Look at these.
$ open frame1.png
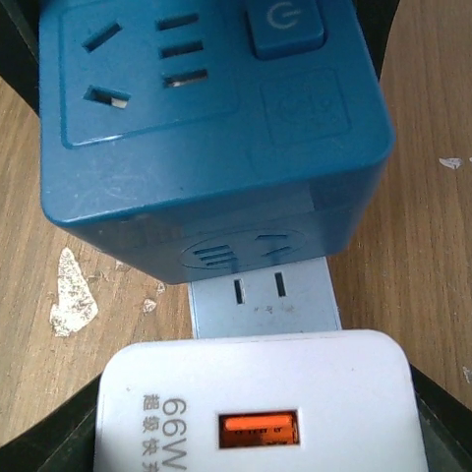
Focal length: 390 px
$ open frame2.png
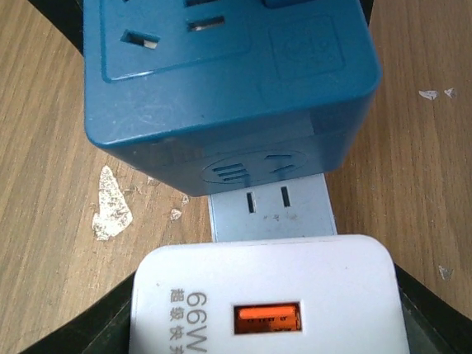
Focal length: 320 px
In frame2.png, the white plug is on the right.
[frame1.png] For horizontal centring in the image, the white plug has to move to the left.
